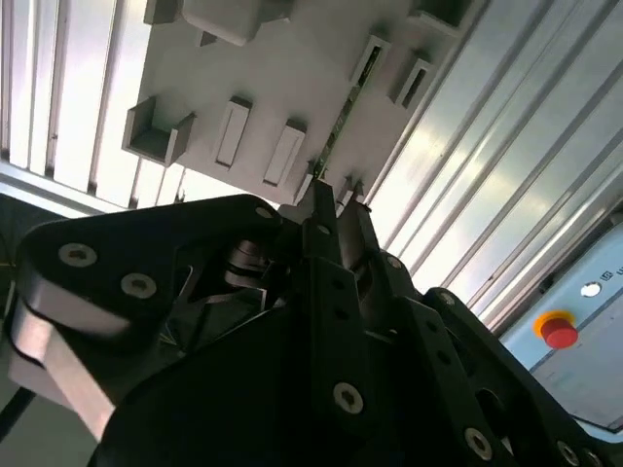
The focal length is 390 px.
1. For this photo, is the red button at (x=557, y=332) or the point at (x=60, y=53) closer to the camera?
the point at (x=60, y=53)
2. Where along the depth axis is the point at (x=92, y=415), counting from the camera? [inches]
2.7 in
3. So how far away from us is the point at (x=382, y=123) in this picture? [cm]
30.9 cm
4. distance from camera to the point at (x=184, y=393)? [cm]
6.2 cm
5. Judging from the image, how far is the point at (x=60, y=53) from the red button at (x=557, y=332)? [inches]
19.3 in
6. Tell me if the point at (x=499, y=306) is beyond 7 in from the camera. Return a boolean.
true
